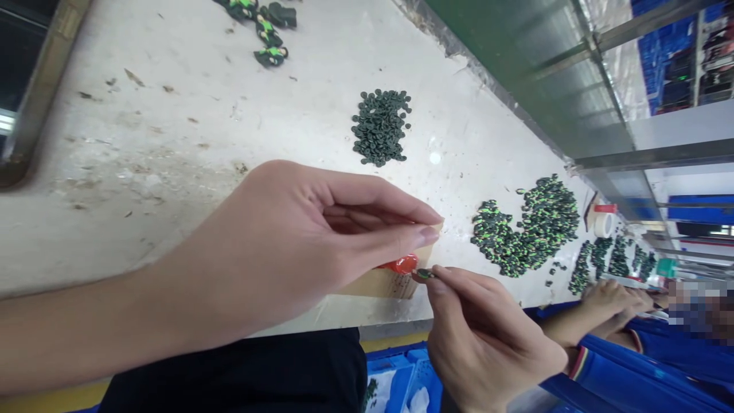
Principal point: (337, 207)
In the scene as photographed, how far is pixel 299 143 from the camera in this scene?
0.457 ft

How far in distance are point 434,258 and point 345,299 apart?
5.02 inches

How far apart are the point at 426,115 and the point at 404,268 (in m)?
0.215

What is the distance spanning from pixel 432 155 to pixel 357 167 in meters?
0.105

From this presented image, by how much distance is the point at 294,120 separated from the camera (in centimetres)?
13.6

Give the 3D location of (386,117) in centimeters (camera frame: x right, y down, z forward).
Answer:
(4.4, -10.8, 16.2)

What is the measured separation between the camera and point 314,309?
160 millimetres

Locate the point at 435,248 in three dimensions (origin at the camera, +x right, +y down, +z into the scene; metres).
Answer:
(0.119, 0.066, 0.221)

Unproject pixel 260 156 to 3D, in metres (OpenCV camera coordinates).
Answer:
(-0.056, -0.048, 0.128)

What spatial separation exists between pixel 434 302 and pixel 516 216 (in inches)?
12.12

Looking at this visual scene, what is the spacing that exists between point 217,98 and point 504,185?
0.392 m

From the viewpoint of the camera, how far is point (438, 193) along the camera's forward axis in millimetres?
219

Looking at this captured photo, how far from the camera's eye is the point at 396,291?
0.196 meters

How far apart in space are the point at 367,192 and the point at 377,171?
0.115 meters

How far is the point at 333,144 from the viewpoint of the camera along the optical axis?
0.505 feet

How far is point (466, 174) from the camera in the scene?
24.2 cm

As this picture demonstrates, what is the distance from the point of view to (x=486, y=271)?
0.926ft

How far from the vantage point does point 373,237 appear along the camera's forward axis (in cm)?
7.7
